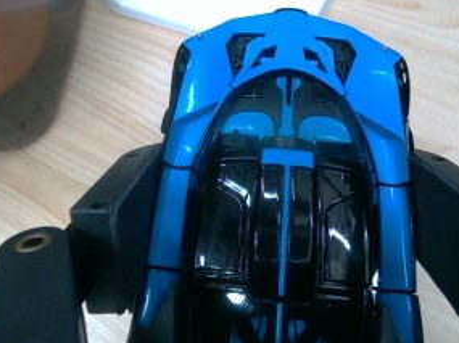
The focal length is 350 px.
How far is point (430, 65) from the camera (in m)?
0.219
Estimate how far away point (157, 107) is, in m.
0.214
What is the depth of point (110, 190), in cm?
7.1
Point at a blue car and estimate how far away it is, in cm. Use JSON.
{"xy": [281, 261], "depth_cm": 7.6}
